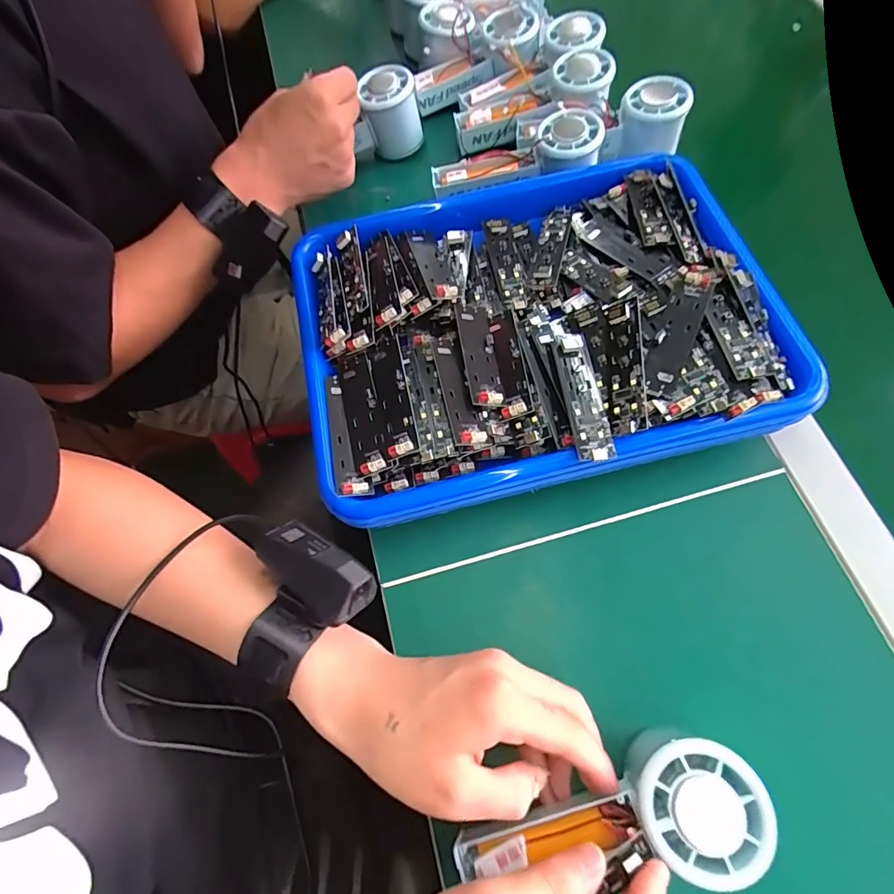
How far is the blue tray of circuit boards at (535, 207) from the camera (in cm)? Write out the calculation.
Edge pixels: (316, 471), (817, 350)
Actual span ≈ 38.6 cm
Span in pixels = √((817 - 316)² + (471 - 350)²) = 515 px
Focal length ≈ 480 px
Distance = focal length · actual span / span in pixels = 480 · 38.6 / 515 = 36.0 cm
